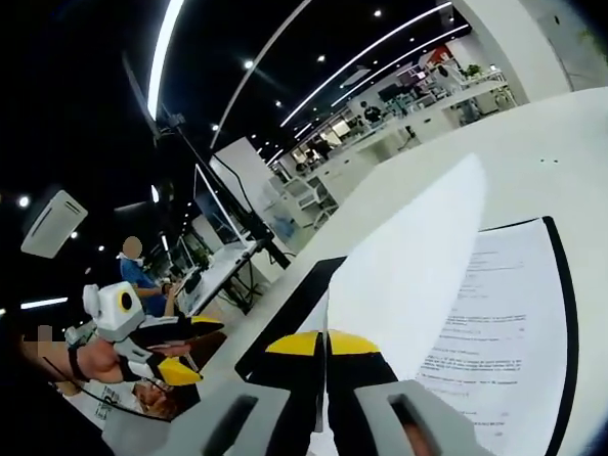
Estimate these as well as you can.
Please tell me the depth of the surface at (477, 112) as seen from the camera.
The depth is 2.71 metres.
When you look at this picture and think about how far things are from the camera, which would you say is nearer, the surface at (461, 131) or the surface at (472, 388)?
I'd say the surface at (472, 388).
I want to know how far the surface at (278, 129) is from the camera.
It's 5.36 metres away.
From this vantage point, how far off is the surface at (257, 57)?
It's roughly 2.24 metres from the lens.
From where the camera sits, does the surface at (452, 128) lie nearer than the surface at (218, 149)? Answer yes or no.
Yes
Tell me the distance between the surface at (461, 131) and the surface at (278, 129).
Straight line: 5.40 metres.
